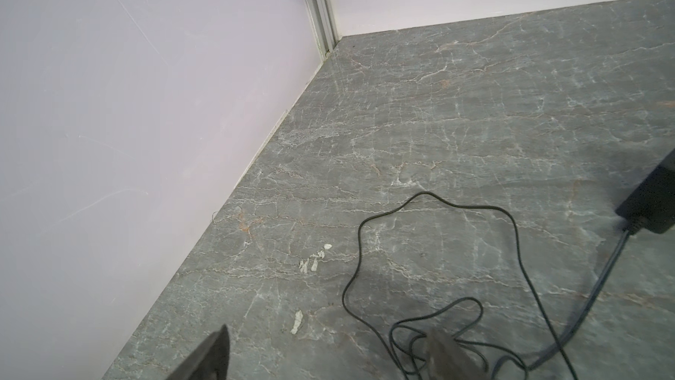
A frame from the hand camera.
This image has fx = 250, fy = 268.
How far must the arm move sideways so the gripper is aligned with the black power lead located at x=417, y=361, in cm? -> It comes to 6.8 cm to the right.
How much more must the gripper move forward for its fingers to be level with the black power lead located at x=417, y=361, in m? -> 0.048 m more.
